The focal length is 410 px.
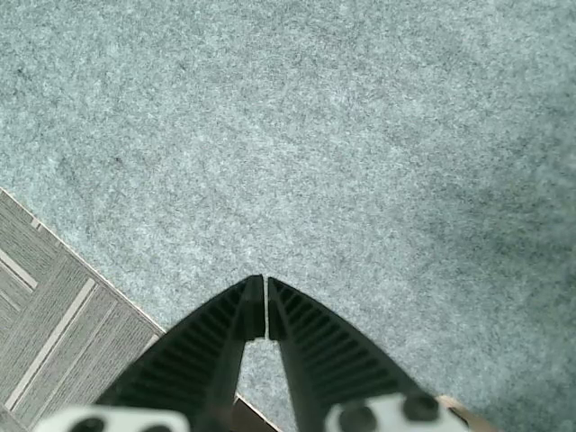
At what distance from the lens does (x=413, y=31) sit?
0.712ft

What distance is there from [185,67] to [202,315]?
165 millimetres

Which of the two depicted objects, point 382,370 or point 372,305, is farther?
point 372,305

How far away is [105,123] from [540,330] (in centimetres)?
26.6

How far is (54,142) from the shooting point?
23.9cm

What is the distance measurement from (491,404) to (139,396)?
0.22m

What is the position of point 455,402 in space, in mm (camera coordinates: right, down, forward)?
(97, 105, 227)

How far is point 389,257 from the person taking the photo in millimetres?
227

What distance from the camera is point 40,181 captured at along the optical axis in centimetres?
23.8

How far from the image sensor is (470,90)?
21.8cm

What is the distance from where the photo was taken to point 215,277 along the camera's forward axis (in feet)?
0.73

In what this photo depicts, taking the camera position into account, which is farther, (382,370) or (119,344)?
(119,344)

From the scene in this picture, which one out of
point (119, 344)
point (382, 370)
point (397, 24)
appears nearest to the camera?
point (382, 370)

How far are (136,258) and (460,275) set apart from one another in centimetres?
17.7

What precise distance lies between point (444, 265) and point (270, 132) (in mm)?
121

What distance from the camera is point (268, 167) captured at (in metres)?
0.23

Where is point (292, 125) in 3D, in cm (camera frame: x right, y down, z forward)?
(0.7, -4.9, 23.2)

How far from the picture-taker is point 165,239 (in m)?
0.23

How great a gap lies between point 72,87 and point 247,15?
0.356 ft

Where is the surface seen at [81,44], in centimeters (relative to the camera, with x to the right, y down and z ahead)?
(-11.4, -9.6, 23.5)

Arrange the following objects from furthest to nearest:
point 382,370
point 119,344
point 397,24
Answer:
point 119,344
point 397,24
point 382,370

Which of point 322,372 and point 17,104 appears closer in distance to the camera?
point 322,372

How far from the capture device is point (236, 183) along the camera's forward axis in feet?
0.75
